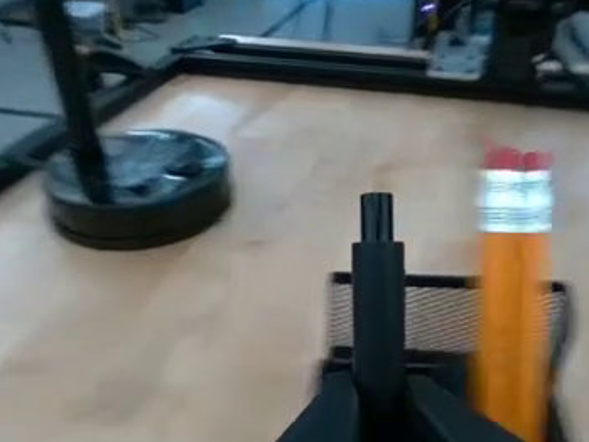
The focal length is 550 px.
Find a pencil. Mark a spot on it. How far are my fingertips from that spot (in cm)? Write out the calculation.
Where the fingertips would meet: at (377, 394), depth ~ 11.0 cm
Pencil: at (512, 294), depth ~ 11.3 cm
Forward = object depth - fingertip depth = 11.3 - 11.0 = 0.3 cm
Right of the fingertips ~ 2.8 cm
Down from the fingertips ~ -2.0 cm
Straight-line distance = sqrt(forward**2 + right**2 + down**2) = sqrt(0.3**2 + 2.8**2 + (-2.0)**2) = 3.5 cm
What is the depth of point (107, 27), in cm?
364.7
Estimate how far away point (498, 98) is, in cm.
55.3
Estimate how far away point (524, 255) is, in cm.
11.3
